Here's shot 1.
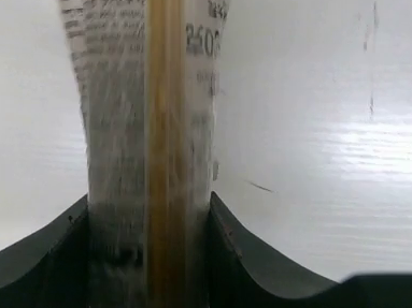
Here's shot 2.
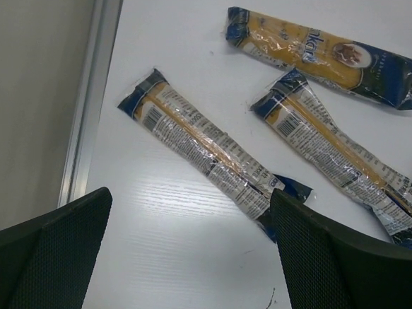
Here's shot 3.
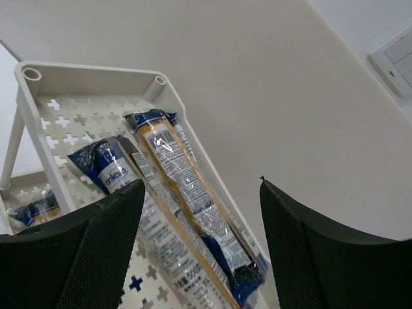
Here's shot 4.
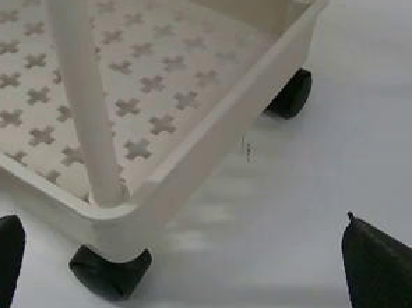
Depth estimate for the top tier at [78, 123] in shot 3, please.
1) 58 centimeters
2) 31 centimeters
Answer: 2) 31 centimeters
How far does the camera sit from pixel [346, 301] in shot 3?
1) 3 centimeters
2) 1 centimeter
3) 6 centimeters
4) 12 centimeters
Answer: 3) 6 centimeters
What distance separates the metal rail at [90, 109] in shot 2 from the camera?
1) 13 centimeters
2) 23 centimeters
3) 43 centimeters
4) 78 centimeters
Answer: 3) 43 centimeters
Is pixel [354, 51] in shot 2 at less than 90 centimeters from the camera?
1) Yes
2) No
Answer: 1) Yes
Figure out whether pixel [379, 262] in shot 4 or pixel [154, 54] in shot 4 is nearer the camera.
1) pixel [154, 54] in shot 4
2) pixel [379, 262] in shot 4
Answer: 2) pixel [379, 262] in shot 4
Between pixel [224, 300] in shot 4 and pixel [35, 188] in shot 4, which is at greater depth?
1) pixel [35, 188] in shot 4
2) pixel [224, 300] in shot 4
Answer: 2) pixel [224, 300] in shot 4
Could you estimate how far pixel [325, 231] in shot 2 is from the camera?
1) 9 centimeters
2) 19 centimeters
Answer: 1) 9 centimeters
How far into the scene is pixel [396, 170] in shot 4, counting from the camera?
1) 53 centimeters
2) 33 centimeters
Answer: 2) 33 centimeters
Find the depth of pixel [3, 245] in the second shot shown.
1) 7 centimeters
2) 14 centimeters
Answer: 1) 7 centimeters
